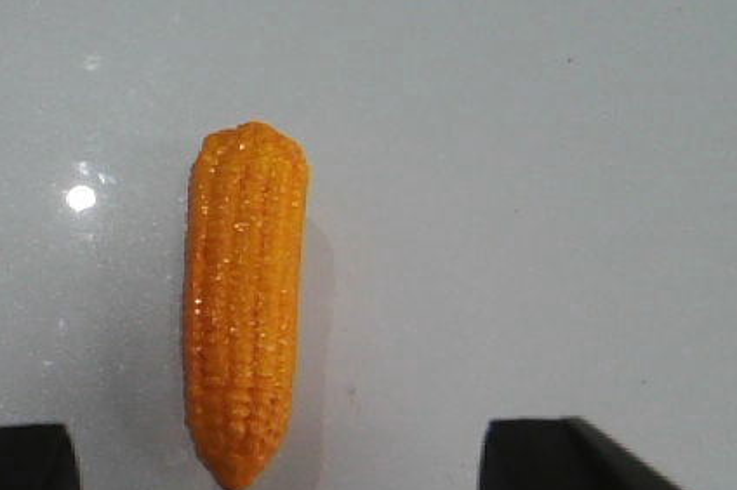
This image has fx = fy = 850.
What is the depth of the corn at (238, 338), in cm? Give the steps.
True size ≈ 13.4 cm
Endpoints: (228, 489), (253, 123)
Size in pixels = √((253 - 228)² + (489 - 123)²) = 367 px
Depth = focal length · true size / size in pixels = 850 · 13.4 / 367 = 31.0 cm
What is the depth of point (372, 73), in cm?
38.6
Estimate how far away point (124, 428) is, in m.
0.32
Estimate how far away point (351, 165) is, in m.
0.36
